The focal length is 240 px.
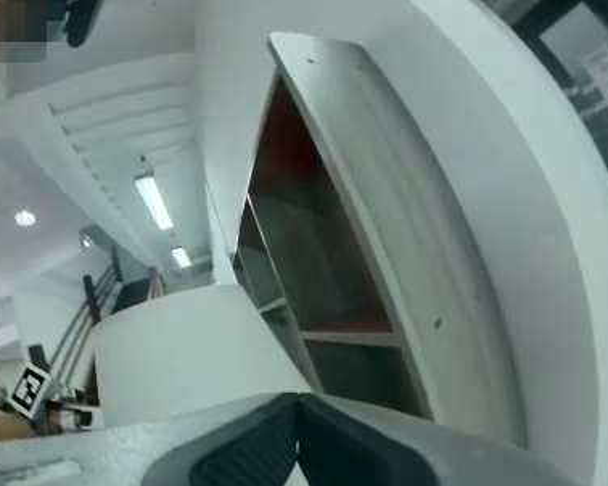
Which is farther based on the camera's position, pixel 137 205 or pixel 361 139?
pixel 137 205

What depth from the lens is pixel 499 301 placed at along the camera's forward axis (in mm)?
205

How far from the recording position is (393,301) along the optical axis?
166 mm

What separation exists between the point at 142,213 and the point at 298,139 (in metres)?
3.391

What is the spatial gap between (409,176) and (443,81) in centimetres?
11.1

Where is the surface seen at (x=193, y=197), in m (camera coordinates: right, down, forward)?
(-1.520, -0.659, 3.204)

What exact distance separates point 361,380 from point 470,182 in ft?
1.180

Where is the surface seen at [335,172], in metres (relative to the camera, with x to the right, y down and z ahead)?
(0.025, -0.056, 0.193)

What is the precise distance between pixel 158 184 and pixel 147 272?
1968 mm

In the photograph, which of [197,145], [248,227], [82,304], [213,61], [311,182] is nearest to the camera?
[311,182]

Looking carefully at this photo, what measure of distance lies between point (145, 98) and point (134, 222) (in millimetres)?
1977

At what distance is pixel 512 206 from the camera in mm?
182

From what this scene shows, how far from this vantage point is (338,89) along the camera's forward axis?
228 mm

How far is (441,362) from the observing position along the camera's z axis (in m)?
0.160

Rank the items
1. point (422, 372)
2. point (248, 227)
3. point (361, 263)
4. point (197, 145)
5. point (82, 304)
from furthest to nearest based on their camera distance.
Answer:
point (82, 304) → point (197, 145) → point (248, 227) → point (361, 263) → point (422, 372)

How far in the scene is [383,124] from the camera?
0.230 m

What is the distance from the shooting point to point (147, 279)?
3783 mm

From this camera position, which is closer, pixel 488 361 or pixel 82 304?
pixel 488 361

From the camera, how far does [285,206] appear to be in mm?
457

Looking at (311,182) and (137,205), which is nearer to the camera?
(311,182)

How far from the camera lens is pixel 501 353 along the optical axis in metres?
0.187

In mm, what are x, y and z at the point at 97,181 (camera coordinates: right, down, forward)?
(-2150, -708, 2083)

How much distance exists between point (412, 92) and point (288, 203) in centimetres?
28.1
